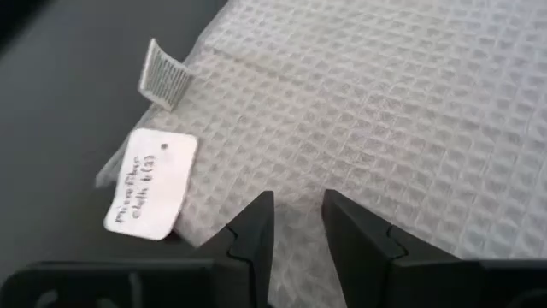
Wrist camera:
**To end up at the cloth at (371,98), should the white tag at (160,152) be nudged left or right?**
Right

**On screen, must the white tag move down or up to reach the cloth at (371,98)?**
Up

